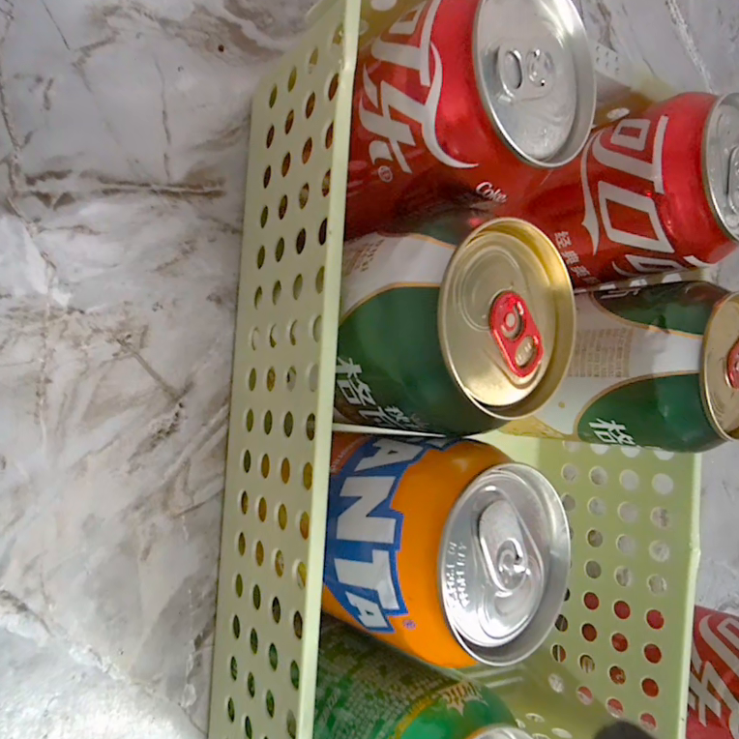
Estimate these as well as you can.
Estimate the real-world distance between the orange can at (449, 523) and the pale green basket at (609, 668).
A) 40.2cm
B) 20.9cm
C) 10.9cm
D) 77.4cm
B)
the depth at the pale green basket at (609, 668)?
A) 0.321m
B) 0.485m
A)
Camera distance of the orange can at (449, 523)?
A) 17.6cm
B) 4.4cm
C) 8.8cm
A)
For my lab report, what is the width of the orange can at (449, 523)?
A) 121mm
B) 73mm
B)
